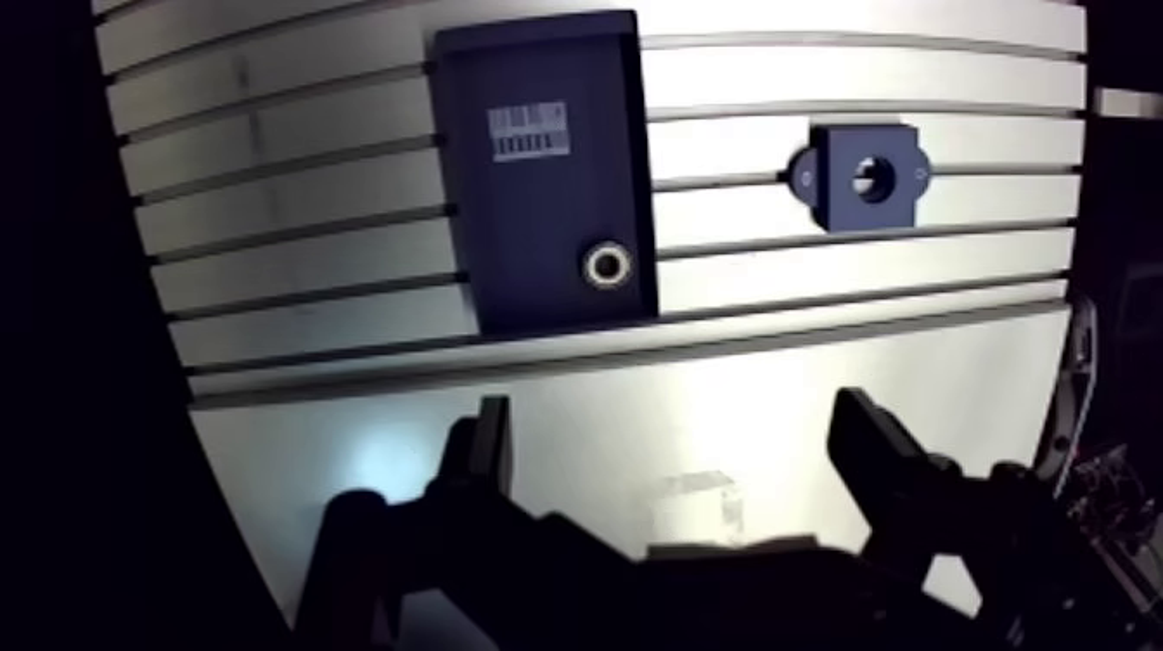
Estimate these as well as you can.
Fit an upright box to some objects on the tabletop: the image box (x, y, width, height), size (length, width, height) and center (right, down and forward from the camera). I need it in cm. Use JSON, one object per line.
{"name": "dark blue bearing housing", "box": [789, 125, 142, 107], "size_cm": [11.5, 7.5, 2.4], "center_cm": [20.7, -10.9, 44.2]}

